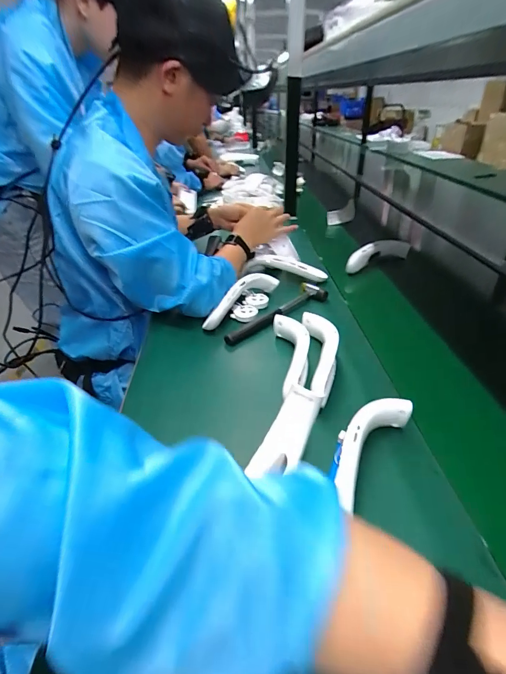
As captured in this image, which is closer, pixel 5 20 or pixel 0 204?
pixel 5 20

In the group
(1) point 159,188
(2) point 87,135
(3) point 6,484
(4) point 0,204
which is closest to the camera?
(3) point 6,484

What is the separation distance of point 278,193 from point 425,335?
1030 millimetres

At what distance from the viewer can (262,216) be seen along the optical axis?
841 mm

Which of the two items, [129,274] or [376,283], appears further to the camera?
[376,283]

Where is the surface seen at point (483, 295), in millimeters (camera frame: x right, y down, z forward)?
(965, -174, 1517)

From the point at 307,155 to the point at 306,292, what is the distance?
7.000ft

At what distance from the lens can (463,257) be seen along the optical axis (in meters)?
1.452

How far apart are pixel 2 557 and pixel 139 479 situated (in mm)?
61

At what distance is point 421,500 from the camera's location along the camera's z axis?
1.371 ft

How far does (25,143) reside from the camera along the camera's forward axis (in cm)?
86.6

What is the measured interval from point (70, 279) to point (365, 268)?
0.684 m

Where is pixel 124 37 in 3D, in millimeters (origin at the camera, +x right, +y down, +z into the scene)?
(-246, -572, 692)

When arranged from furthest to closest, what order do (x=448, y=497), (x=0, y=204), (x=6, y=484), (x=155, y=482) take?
(x=0, y=204) → (x=448, y=497) → (x=155, y=482) → (x=6, y=484)

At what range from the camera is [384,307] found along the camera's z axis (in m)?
0.688

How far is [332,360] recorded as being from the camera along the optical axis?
1.793 ft

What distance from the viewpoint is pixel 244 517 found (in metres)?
0.185

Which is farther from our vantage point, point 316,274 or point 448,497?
point 316,274

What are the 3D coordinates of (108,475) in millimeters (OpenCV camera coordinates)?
(-70, 67, 176)

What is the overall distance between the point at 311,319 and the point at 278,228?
1.071 feet

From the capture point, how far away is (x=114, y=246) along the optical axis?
0.581 meters

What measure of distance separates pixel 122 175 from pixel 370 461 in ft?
1.793

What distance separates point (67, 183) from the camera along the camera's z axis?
22.13 inches
